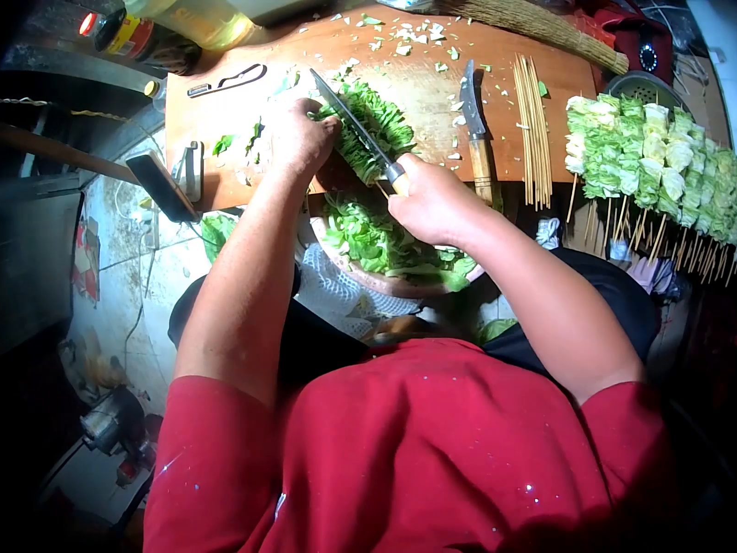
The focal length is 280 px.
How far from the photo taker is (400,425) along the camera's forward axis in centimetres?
18.1

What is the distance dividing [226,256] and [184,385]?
11.2cm

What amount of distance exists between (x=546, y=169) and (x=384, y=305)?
0.47 m

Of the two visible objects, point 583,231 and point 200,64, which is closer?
point 200,64

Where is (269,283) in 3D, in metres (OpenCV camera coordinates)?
(-0.084, 0.006, 0.231)

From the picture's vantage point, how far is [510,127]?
33.4 centimetres

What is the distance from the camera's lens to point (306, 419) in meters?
0.19

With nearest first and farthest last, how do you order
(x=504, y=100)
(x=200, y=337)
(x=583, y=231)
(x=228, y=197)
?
(x=200, y=337) < (x=504, y=100) < (x=228, y=197) < (x=583, y=231)

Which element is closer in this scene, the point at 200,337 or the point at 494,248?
the point at 200,337

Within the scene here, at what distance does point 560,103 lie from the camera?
0.991 feet

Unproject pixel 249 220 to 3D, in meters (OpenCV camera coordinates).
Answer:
(-0.108, -0.049, 0.239)

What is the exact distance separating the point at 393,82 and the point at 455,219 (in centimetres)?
25.1

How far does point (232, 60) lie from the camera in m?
0.33

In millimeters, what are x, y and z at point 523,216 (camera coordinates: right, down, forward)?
(361, -139, 580)

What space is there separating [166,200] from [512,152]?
1.970 feet

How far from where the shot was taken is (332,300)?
23.80 inches

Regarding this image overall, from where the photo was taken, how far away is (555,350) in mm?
210

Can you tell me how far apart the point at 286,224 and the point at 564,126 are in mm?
421

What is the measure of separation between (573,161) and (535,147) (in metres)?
0.07

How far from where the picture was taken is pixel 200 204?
0.43 metres

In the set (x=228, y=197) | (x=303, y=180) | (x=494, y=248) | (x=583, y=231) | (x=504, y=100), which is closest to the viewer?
(x=494, y=248)

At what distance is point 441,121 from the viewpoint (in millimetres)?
346

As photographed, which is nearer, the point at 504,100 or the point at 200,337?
the point at 200,337
